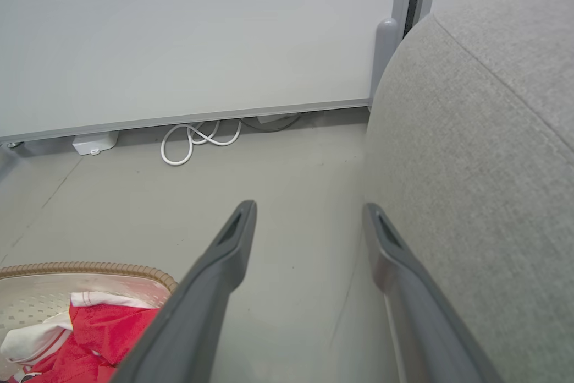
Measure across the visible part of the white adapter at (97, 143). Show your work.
Actual size ≈ 10.1 cm
Edges: (73, 146), (116, 141)
Size in pixels = √((116 − 73)² + (146 − 141)²) = 43 px
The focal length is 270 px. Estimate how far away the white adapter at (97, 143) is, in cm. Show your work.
Depth = focal length × actual size ÷ size in pixels = 270 × 10.1 ÷ 43 = 63.4 cm
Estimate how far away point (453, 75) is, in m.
0.175
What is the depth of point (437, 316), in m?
0.060
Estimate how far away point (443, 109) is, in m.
0.173
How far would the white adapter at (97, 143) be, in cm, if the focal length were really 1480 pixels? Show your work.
Depth = focal length × actual size ÷ size in pixels = 1480 × 10.1 ÷ 43 = 347.6 cm
